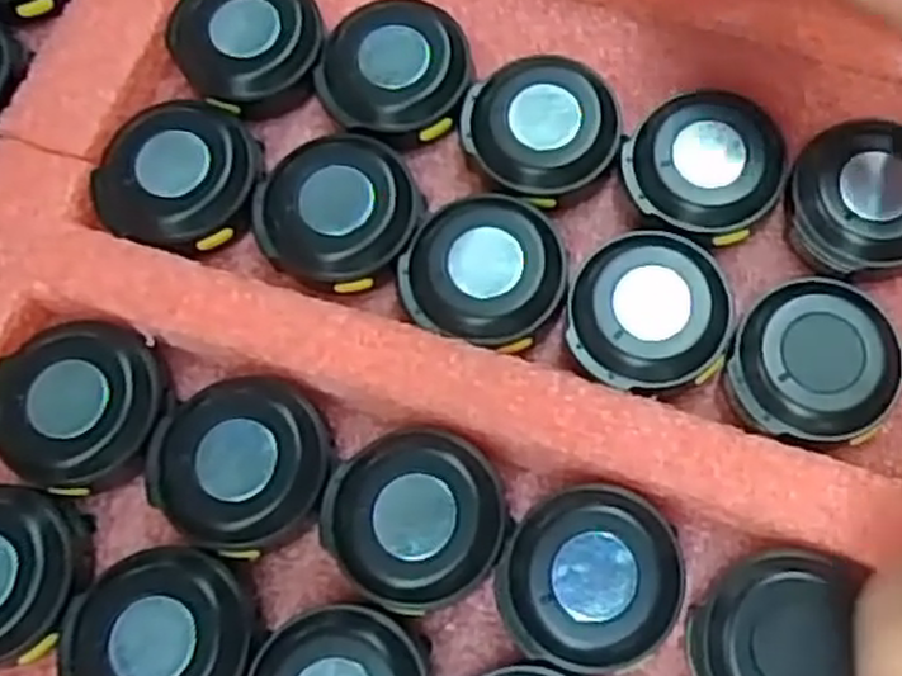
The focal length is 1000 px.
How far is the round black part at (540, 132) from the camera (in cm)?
19.6
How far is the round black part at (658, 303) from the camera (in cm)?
18.4
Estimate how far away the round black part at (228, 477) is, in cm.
17.5
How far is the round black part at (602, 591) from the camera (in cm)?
16.9
